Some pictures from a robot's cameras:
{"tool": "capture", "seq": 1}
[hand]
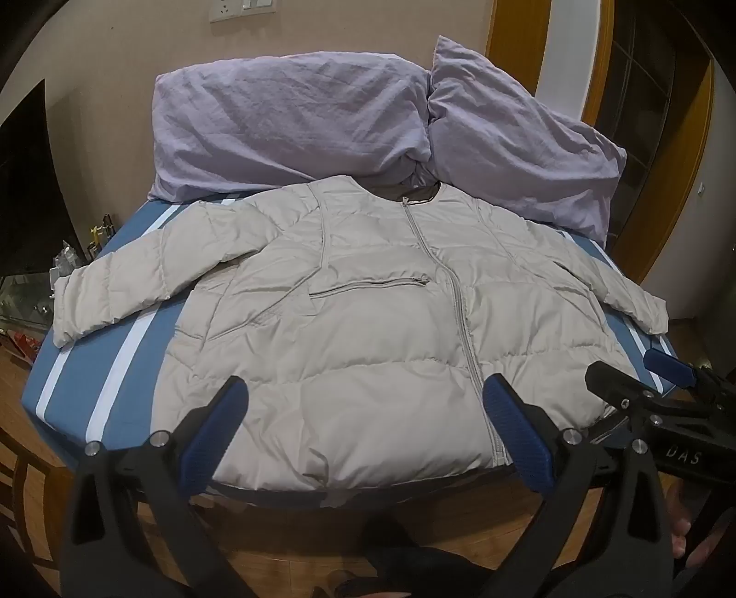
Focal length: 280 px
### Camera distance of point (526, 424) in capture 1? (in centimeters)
7.4 cm

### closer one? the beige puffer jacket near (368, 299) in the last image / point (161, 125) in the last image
the beige puffer jacket near (368, 299) in the last image

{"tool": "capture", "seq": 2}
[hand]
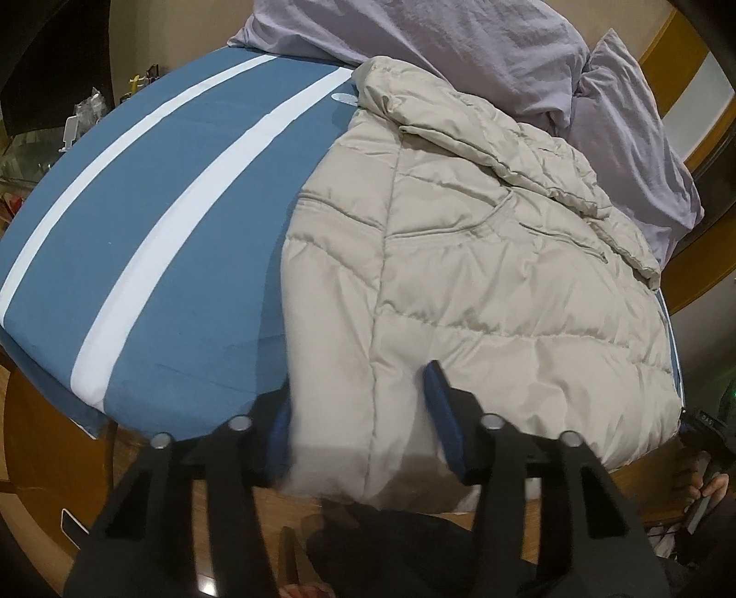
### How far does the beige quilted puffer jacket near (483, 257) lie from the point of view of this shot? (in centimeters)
15.2 cm

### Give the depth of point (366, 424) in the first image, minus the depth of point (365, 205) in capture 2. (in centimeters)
2.5 cm

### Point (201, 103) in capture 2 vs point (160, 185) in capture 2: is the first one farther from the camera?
yes

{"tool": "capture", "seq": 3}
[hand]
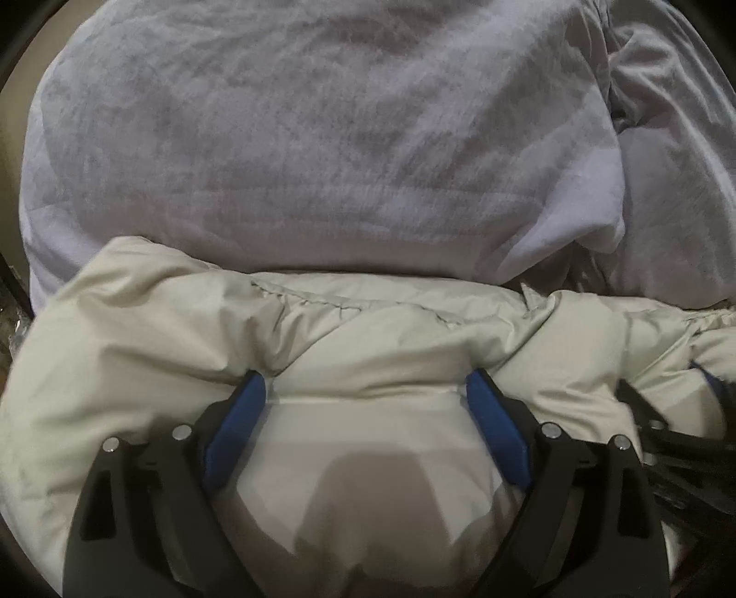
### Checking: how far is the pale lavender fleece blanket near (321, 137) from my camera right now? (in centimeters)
10.2 cm

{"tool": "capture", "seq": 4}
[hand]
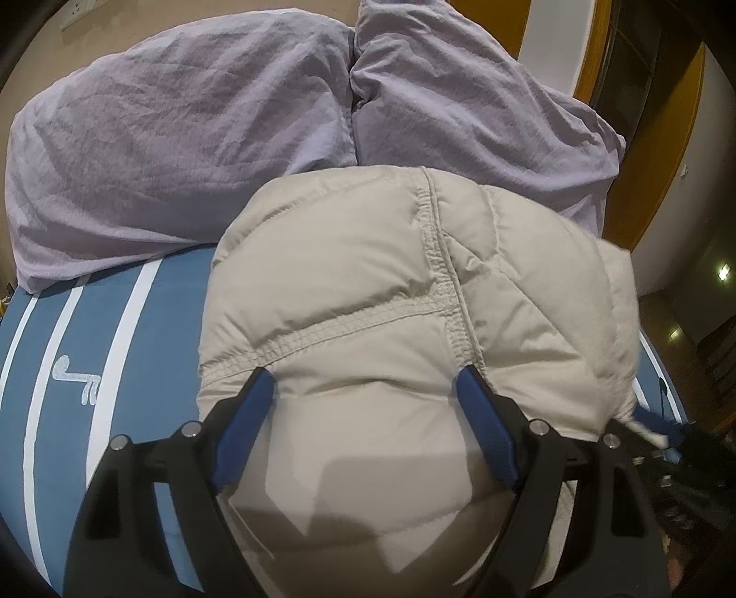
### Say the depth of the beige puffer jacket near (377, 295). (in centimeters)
11.9 cm

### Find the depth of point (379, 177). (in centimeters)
14.7 cm

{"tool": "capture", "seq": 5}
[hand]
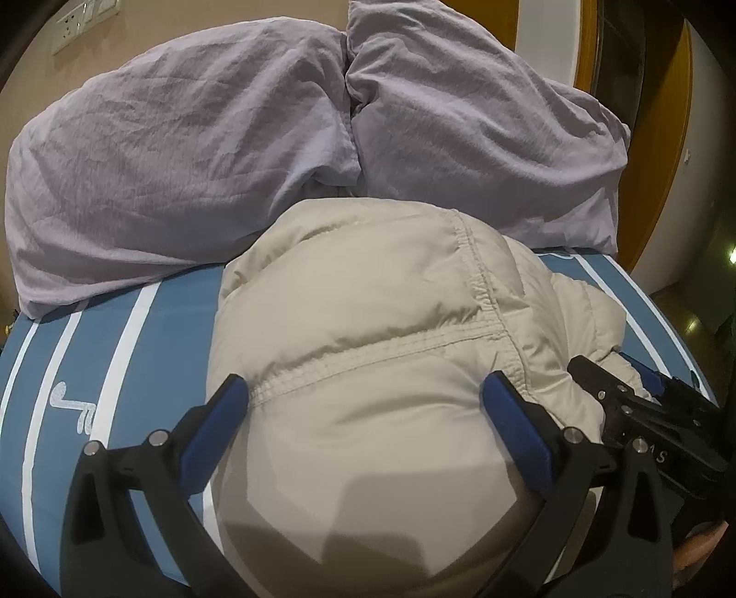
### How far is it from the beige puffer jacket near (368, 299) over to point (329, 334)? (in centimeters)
2.2 cm

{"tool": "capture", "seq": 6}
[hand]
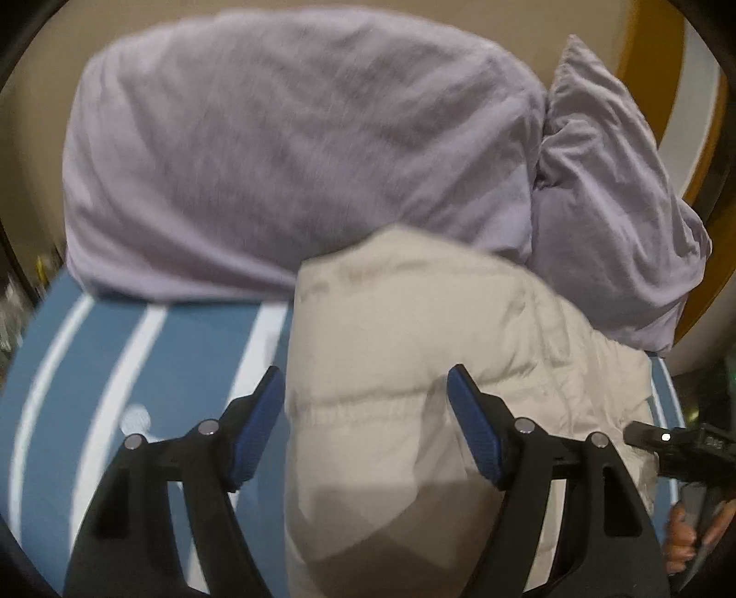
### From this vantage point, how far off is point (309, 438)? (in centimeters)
12.4 cm

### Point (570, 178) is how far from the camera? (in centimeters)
22.9 cm

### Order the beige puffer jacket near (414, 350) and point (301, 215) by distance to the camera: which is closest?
the beige puffer jacket near (414, 350)

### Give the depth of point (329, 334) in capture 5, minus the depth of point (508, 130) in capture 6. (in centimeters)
-9.9 cm

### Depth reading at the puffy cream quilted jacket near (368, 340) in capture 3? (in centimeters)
10.7 cm

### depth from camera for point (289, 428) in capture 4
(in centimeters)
10.2 cm

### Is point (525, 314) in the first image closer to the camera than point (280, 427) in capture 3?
no

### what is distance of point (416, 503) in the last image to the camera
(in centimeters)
9.6 cm

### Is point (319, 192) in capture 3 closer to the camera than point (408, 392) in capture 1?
yes

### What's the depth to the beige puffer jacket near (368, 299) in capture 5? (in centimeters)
11.7 cm

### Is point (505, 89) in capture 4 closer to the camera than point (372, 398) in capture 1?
no

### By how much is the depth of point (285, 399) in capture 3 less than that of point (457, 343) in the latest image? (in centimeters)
2.2 cm

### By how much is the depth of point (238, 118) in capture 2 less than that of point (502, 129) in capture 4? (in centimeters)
8.5 cm

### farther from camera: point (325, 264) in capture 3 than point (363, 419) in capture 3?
yes

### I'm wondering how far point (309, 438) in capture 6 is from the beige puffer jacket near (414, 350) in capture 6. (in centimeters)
6.7 cm

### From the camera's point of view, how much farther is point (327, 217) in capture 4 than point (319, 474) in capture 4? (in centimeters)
4.3 cm

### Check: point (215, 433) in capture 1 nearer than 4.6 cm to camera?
no

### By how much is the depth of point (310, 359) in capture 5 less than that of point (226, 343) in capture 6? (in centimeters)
13.4 cm

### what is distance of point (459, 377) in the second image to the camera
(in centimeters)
12.0 cm

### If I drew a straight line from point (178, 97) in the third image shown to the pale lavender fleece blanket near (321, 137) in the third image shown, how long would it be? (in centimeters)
7.5 cm

